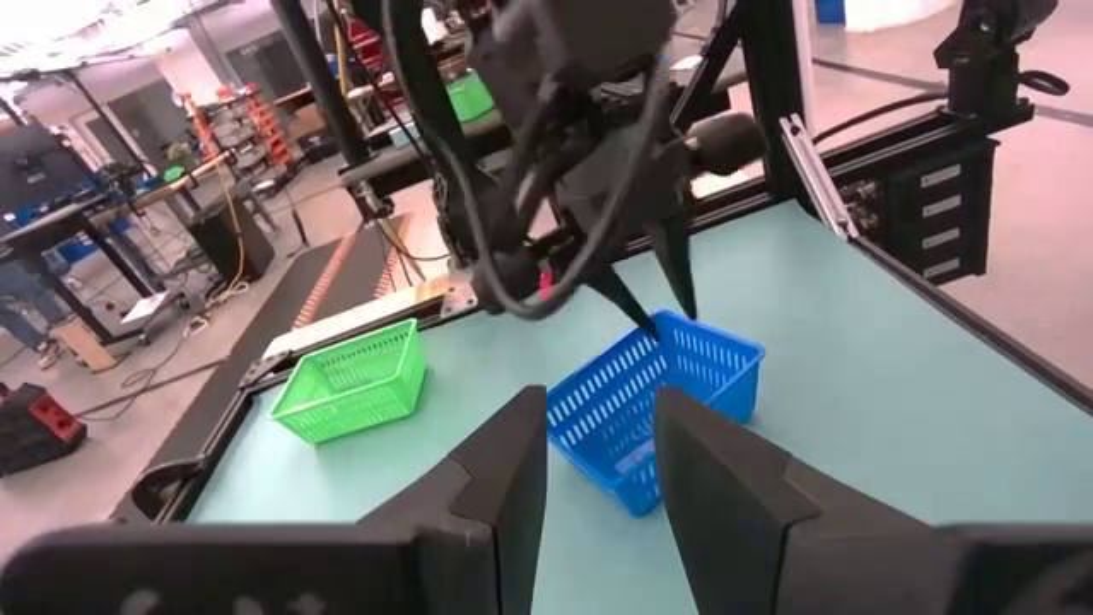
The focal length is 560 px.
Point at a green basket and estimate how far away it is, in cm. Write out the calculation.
Position in the image: (347, 398)
Edge pixels: (272, 413), (425, 362)
Apparent size = sqrt((425 - 272)**2 + (413 - 362)**2) = 161 px
Actual size ~ 16.7 cm
Depth = focal length * actual size / apparent size = 560 * 16.7 / 161 = 58.1 cm
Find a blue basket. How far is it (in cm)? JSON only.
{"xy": [704, 361], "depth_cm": 42.2}
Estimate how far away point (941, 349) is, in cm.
40.7
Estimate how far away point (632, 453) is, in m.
0.44
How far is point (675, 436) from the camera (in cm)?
9.0
